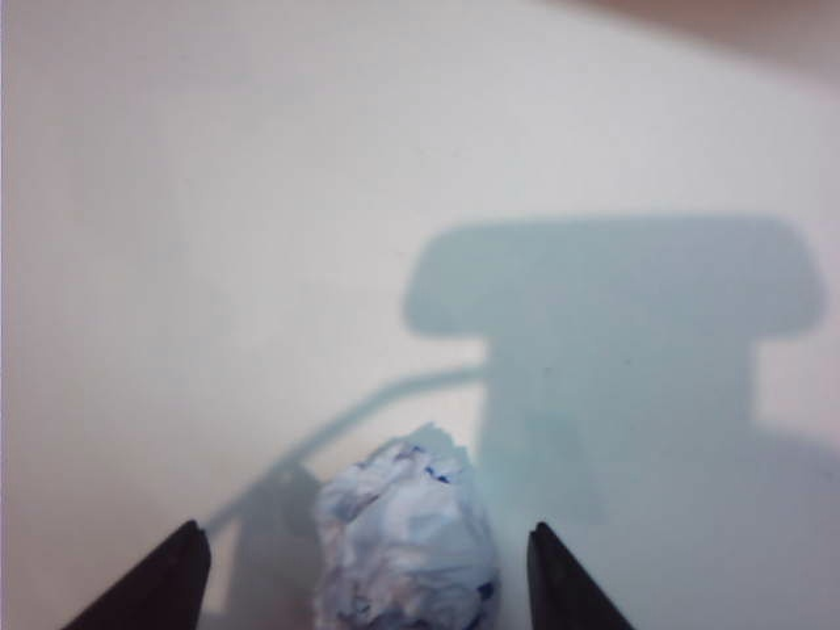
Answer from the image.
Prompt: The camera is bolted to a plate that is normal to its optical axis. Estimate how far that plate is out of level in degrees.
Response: approximately 14 deg

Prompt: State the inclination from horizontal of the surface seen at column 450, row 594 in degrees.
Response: approximately 47 deg

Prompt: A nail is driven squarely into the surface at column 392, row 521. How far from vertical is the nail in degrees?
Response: approximately 34 deg

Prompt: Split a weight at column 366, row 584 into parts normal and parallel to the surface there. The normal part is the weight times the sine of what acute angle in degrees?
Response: approximately 83 deg

